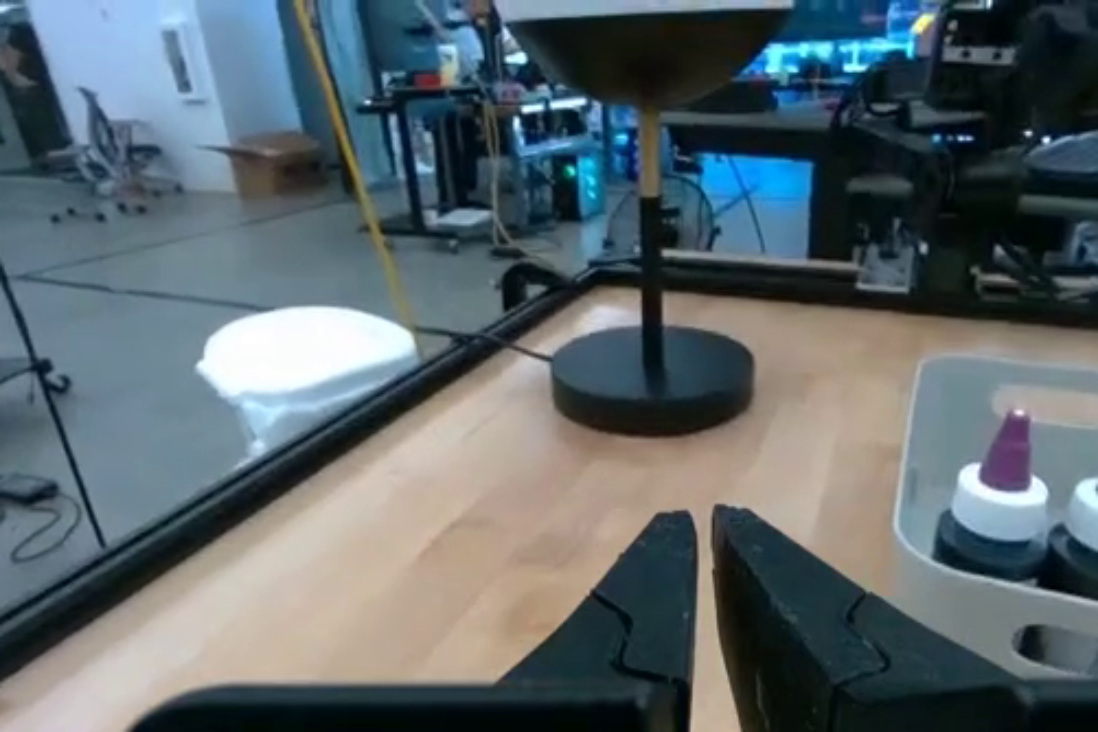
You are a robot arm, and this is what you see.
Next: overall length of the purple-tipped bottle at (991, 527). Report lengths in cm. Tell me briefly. Approximately 5.6 centimetres.
